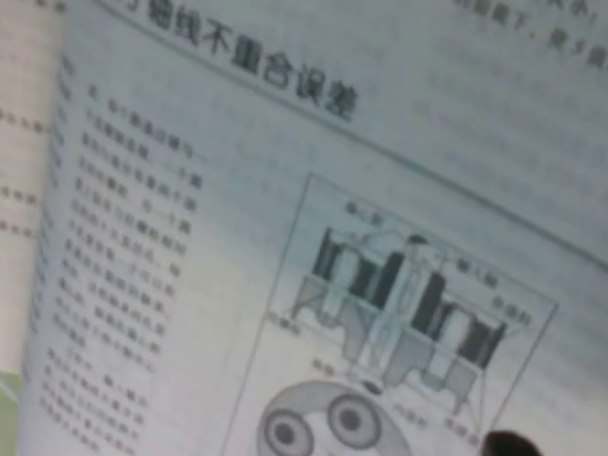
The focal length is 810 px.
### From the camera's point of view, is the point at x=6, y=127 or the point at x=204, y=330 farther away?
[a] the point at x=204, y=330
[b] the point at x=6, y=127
[b]

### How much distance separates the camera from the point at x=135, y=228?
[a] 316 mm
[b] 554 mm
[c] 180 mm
[c]

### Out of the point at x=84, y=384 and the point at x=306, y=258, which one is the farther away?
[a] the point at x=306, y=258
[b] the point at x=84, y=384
[b]

